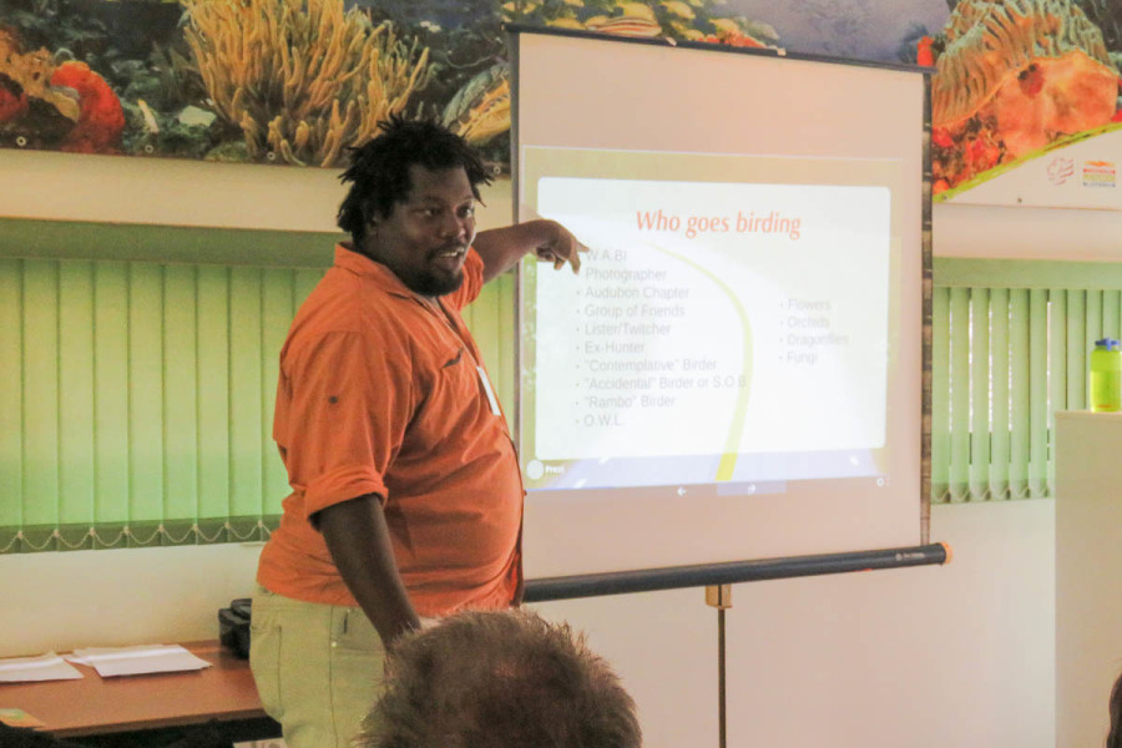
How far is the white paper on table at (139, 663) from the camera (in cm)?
258.6
